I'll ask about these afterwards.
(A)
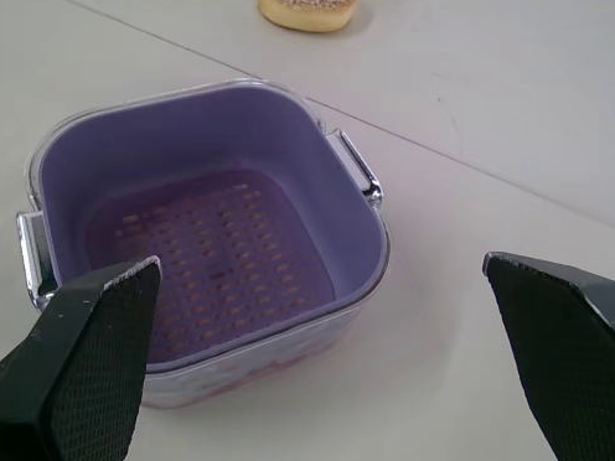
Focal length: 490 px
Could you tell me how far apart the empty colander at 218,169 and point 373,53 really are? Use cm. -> 20.8
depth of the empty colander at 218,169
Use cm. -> 30.0
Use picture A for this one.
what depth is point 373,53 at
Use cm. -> 42.9
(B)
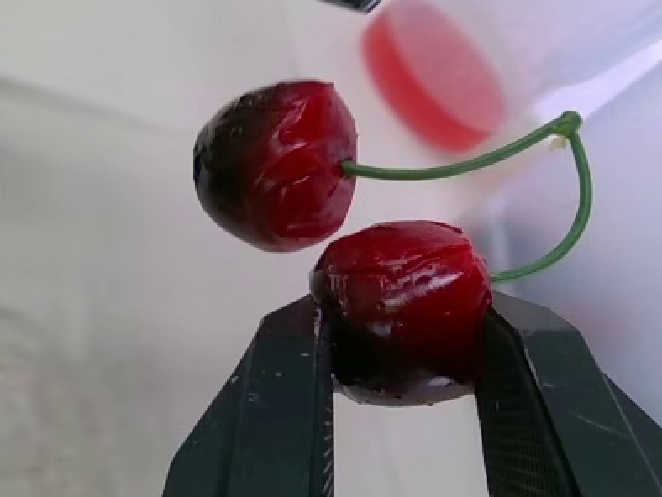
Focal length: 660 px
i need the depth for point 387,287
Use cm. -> 8.6
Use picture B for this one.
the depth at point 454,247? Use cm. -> 8.9
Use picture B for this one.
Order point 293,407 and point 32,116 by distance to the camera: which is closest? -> point 293,407
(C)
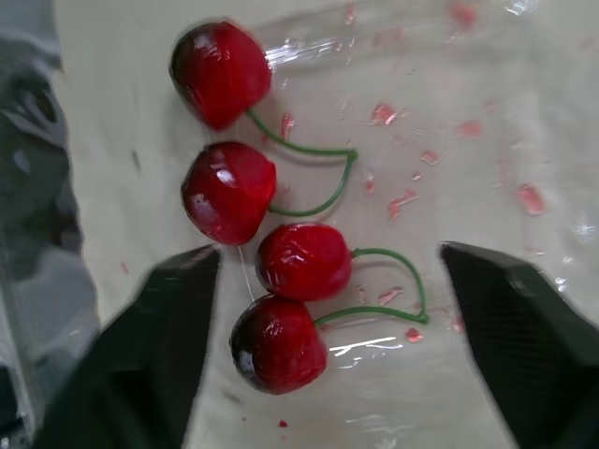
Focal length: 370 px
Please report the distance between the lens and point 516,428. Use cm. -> 7.1
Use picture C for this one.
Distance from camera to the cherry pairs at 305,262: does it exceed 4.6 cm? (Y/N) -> Y
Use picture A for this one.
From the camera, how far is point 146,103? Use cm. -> 24.9
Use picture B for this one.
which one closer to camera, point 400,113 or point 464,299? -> point 464,299
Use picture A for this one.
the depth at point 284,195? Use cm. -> 29.8
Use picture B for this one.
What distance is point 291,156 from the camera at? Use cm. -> 10.2
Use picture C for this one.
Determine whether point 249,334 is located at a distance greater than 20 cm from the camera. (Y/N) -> N
